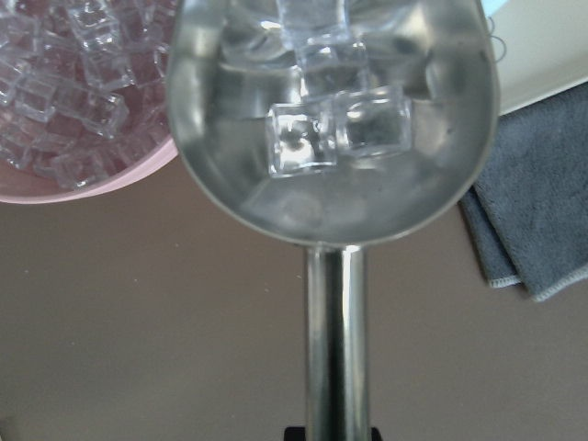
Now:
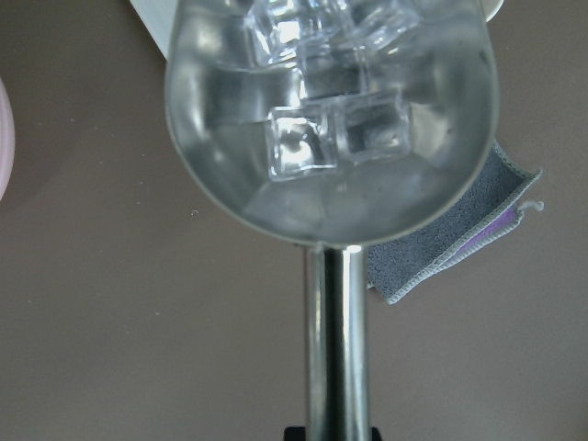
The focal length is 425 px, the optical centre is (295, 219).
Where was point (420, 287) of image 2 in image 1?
[565, 291]
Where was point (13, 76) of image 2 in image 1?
hidden
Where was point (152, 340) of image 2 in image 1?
[290, 302]
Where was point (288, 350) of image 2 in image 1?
[423, 335]
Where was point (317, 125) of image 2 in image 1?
moved
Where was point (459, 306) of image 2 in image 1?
out of view
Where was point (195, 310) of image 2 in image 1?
hidden
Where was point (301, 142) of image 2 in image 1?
moved
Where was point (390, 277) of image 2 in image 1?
[542, 274]
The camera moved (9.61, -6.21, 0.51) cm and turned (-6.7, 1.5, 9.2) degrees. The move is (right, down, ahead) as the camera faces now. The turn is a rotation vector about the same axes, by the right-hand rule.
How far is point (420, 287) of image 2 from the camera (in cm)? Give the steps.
In image 1: (565, 291)
Lens distortion: small
Without the rotation = (565, 291) rotated by (6.7, -1.5, -9.2) degrees = (552, 198)
Shift in x = 552 - 420 = 132 px
Pixels from centre = 552 - 295 = 257 px
Depth = (focal length * move right - pixels from centre * move ahead) / shift = (425 * 9.61 - 257 * 0.51) / 132 = (4084.25 - 131.07) / 132 = 3953.18 / 132 = 29.9 cm
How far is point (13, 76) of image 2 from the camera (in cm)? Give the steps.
In image 1: hidden, so can't triangulate
Depth by eye ~ 29.2 cm
